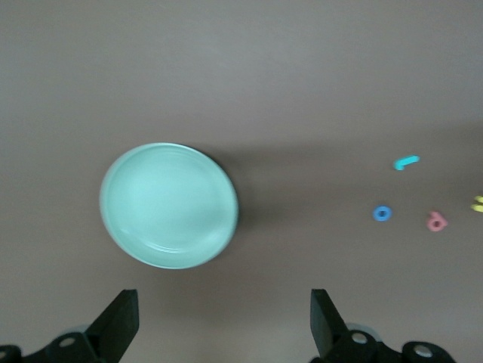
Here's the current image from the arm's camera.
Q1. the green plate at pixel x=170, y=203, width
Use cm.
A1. 20.0 cm.

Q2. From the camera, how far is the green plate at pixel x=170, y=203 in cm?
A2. 45.0 cm.

